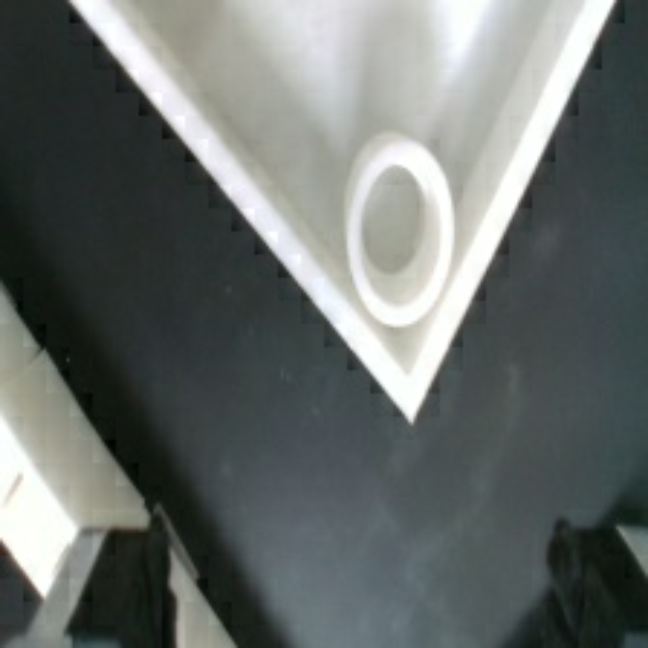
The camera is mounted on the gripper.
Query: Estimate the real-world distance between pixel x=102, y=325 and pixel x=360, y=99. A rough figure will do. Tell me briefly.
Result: The direct distance between pixel x=102, y=325 and pixel x=360, y=99 works out to 4 inches.
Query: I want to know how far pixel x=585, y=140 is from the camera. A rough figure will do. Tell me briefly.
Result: Pixel x=585, y=140 sits 6 inches from the camera.
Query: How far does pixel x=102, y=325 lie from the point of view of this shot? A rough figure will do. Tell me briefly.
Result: Pixel x=102, y=325 appears at a camera distance of 7 inches.
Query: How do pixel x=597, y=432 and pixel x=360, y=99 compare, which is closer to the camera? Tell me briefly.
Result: Out of pixel x=597, y=432 and pixel x=360, y=99, closest to the camera is pixel x=360, y=99.
